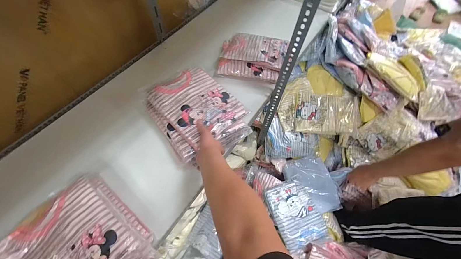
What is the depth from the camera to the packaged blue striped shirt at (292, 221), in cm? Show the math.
Edges: (271, 187), (302, 250)
Physical size parallel to the image plane: about 32.9 cm
Apparent size = sqrt((302 - 271)^2 + (250 - 187)^2) = 70 px
Focal length: about 200 px
Distance from the camera = focal length * physical size / apparent size = 200 * 32.9 / 70 = 94.0 cm
